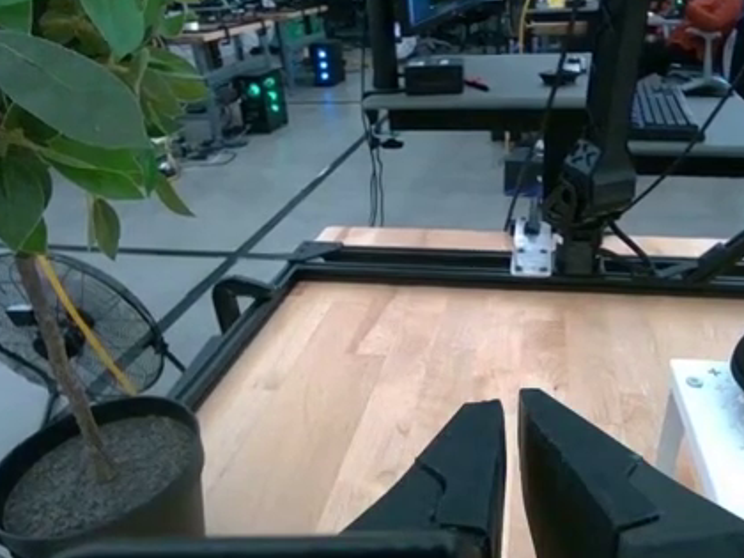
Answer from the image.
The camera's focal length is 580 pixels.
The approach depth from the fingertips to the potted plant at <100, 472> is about 20.5 centimeters.
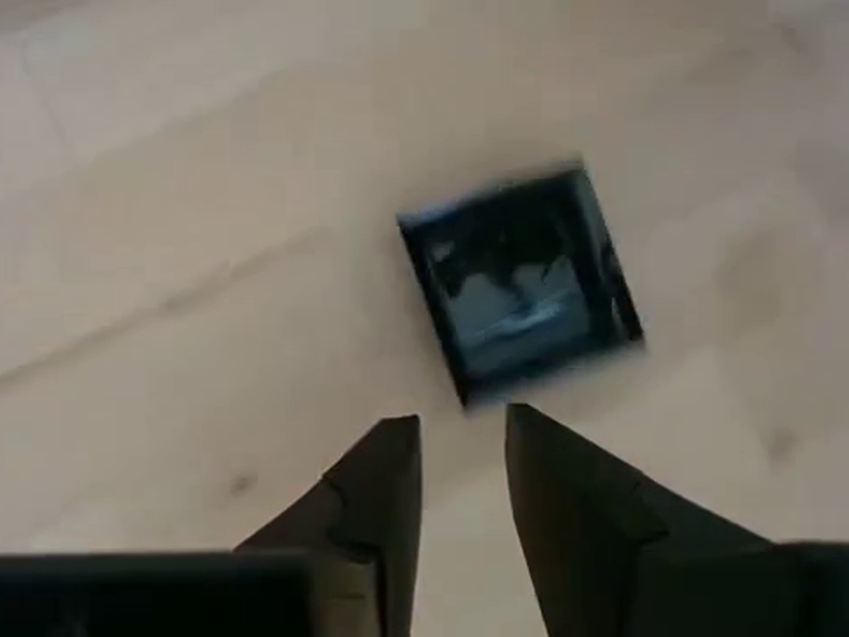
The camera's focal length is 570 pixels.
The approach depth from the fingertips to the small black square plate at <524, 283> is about 7.6 centimeters.
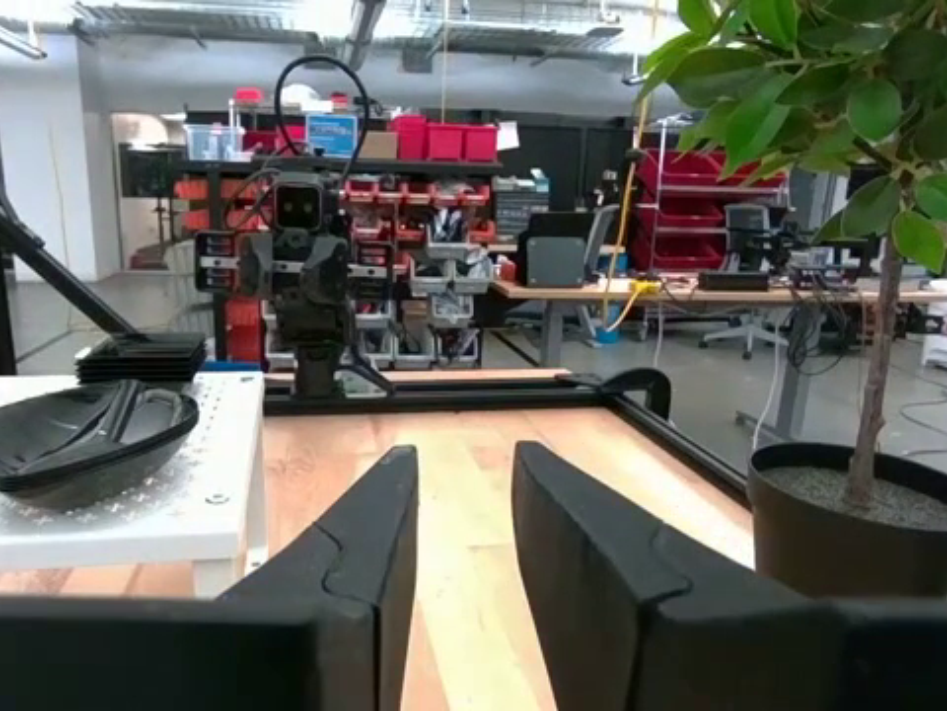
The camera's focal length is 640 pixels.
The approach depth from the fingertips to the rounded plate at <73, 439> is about 12.1 centimeters.
